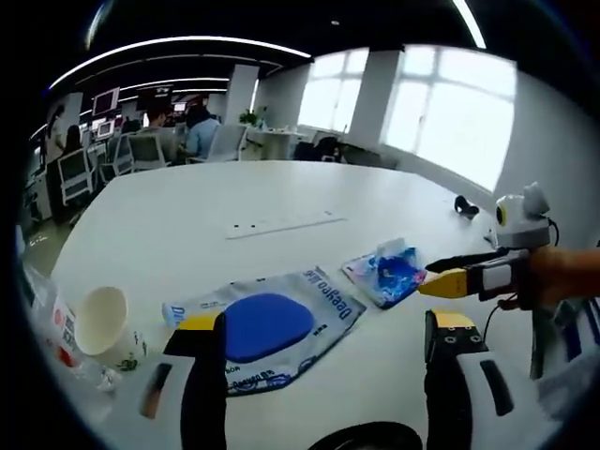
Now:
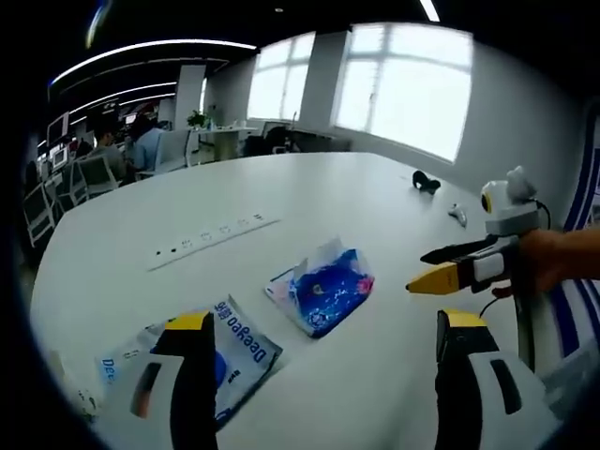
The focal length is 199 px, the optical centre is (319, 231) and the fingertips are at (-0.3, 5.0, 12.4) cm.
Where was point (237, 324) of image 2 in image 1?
[327, 287]
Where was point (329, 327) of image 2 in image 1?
[394, 302]
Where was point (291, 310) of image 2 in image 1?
[365, 286]
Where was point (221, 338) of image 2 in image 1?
[310, 298]
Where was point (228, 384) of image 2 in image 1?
[314, 336]
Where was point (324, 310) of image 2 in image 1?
[391, 289]
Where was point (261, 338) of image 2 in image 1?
[349, 299]
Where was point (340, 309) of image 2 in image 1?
[402, 291]
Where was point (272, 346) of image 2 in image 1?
[358, 305]
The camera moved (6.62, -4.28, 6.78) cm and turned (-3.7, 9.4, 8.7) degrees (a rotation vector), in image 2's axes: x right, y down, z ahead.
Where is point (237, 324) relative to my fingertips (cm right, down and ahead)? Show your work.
In image 1: (327, 287)
Lens distortion: too large to triangulate
Depth by eye ~ 18.4 cm
Right of the camera ~ -8.8 cm
Down from the camera ~ 10.0 cm
From the fingertips = (right, down, depth) - fingertips = (-8.8, 10.0, 18.4) - (-0.3, 5.0, 12.4) = (-8.5, 5.0, 6.0) cm
Between the fingers? no
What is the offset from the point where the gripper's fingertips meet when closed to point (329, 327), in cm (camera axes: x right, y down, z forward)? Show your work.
In image 1: (394, 302)
Lens distortion: small
Without the rotation = (394, 302) rotated by (3.7, -9.4, -8.7) degrees = (366, 276)
Parallax in y = 276 - 327 = -51 px
Pixels from centre = 276 - 231 = 45 px
Depth = (focal length * move down - pixels from centre * move ahead) / parallax = (199 * (-4.28) - 45 * 6.78) / (-51) = (-851.72 - 305.1) / (-51) = -1156.82 / (-51) = 22.7 cm
Right of the camera ~ 1.2 cm
Down from the camera ~ 11.9 cm
From the fingertips = (right, down, depth) - fingertips = (1.2, 11.9, 22.7) - (-0.3, 5.0, 12.4) = (1.5, 6.9, 10.3) cm
Between the fingers? no
